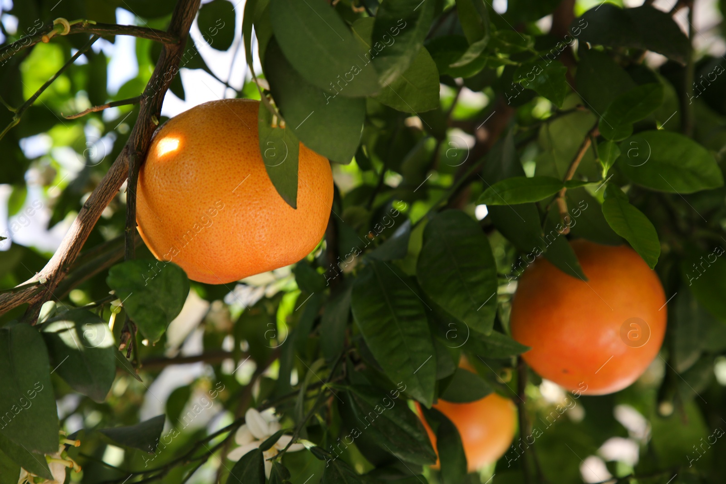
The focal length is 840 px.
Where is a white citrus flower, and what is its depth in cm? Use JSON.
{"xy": [259, 435], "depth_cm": 53.7}
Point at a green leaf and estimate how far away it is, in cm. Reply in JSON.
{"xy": [395, 328], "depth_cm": 48.1}
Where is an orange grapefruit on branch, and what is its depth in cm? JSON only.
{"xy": [227, 197], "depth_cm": 43.7}
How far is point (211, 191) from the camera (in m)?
0.436
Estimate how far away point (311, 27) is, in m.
0.357
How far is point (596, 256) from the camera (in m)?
0.625
